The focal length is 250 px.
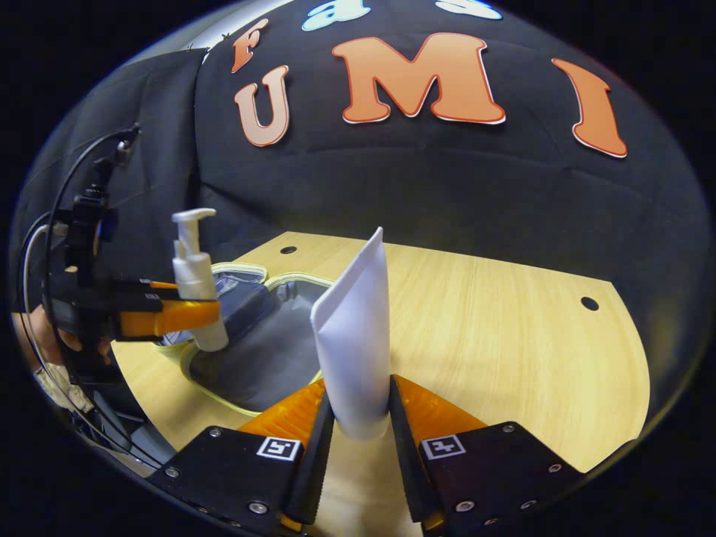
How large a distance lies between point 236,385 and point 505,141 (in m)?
0.712

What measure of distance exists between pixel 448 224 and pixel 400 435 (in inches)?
22.62

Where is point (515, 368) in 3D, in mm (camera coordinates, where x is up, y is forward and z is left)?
(-173, 283, -246)

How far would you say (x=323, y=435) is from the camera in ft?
0.251

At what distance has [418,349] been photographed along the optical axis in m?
0.355

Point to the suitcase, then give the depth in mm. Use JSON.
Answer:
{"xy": [250, 365], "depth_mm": 331}

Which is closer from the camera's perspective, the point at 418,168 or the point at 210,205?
the point at 418,168

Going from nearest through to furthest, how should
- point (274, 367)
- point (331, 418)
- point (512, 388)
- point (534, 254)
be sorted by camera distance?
point (331, 418), point (512, 388), point (274, 367), point (534, 254)

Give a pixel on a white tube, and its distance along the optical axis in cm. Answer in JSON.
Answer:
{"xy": [355, 335], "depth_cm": 8.4}

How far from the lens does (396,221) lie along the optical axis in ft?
2.082

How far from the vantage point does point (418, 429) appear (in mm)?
74

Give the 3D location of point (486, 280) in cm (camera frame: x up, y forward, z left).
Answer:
(-3.0, 49.7, -29.7)

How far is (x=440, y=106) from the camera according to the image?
1.224 ft

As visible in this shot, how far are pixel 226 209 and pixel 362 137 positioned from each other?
2.202ft

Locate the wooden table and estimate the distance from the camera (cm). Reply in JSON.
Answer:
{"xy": [512, 343], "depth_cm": 32.9}

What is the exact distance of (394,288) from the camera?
1.677 ft

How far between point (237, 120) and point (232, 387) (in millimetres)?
888

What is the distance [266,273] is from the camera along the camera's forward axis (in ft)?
1.542

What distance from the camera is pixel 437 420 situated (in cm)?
8.0

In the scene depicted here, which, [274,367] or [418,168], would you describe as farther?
[418,168]
